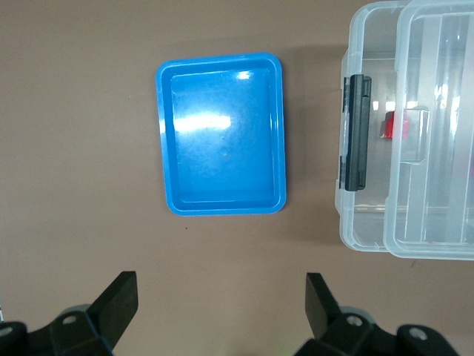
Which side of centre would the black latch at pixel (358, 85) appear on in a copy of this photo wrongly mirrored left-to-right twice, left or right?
Right.

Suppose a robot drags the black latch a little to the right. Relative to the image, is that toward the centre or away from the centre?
Away from the centre.

